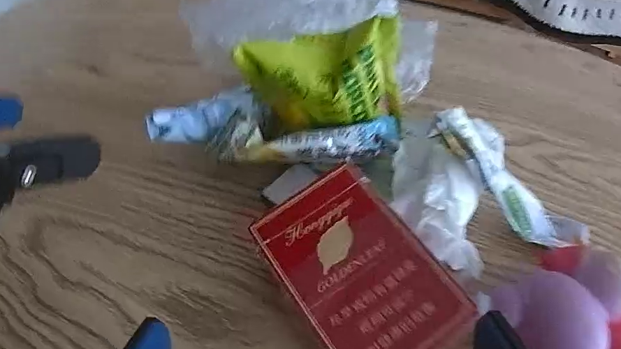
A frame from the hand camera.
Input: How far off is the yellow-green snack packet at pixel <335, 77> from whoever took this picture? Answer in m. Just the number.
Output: 0.206
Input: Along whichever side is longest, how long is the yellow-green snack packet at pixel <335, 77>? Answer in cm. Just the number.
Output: 7.6
